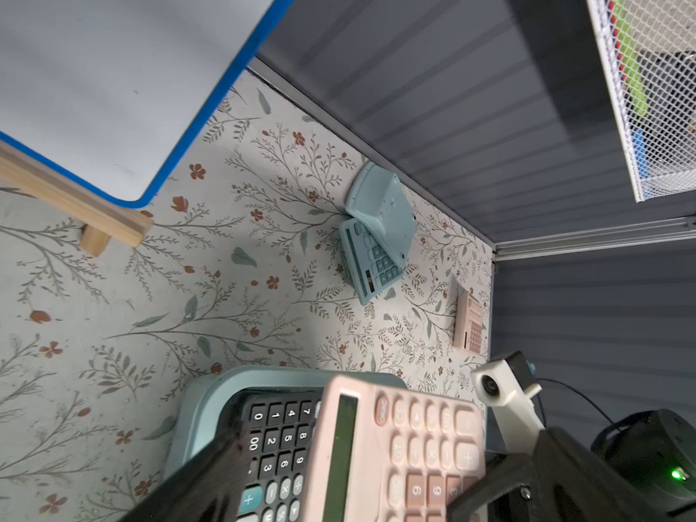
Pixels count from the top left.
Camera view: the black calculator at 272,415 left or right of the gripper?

Left

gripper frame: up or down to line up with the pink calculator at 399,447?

Down

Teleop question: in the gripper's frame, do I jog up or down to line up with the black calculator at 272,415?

Down

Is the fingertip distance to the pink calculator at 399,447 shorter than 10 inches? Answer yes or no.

Yes

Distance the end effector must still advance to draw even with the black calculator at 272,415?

About 13.2 centimetres

